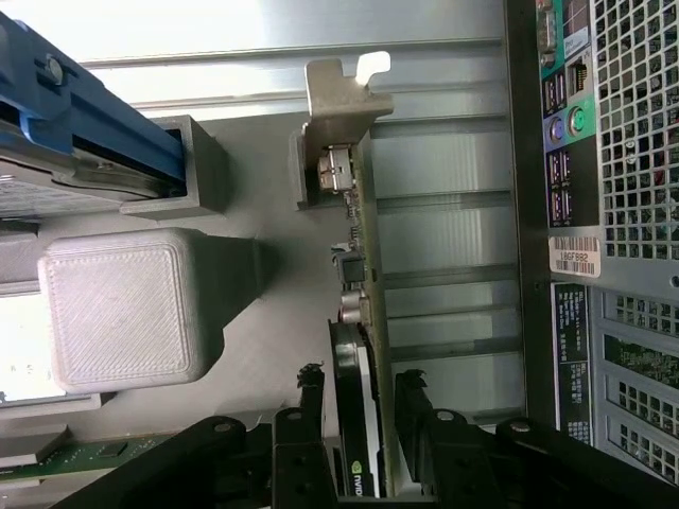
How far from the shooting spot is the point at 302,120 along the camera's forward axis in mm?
212

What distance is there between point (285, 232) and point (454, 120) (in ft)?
0.346

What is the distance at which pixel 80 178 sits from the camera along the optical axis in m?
0.121

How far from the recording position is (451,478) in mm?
78

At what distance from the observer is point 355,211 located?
139mm

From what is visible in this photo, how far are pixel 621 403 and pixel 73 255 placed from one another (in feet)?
0.739

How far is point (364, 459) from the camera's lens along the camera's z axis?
142mm

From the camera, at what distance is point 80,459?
19.7cm

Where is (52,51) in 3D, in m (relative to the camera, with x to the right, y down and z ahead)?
(-0.061, -0.044, 0.088)

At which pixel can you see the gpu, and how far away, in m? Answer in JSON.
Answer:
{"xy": [355, 255], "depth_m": 0.142}

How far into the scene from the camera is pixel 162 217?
0.199 m

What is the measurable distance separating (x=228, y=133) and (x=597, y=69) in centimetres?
16.5

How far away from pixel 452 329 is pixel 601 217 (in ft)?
0.296

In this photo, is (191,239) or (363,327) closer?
(191,239)

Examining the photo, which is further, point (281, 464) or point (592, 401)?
point (592, 401)

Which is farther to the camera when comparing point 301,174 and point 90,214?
point 90,214

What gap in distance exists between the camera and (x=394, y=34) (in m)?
0.214

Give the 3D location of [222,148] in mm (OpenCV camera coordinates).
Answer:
(-58, -55, 207)
